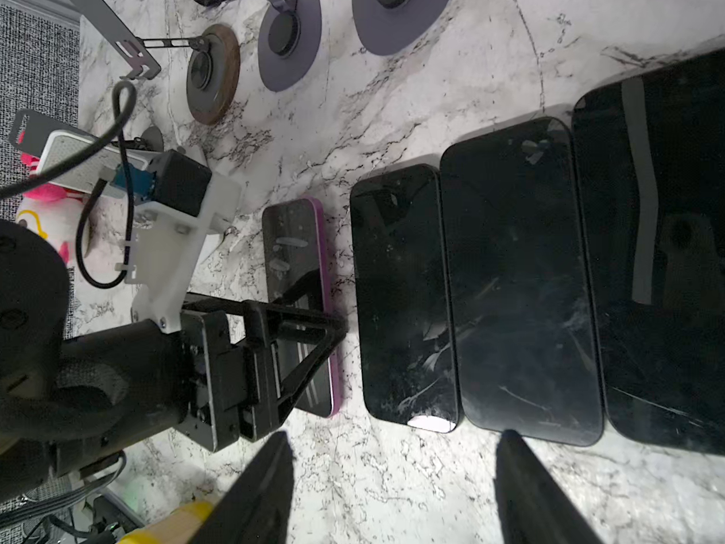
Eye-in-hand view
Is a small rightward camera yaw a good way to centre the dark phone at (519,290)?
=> yes
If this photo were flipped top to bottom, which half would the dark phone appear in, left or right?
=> right
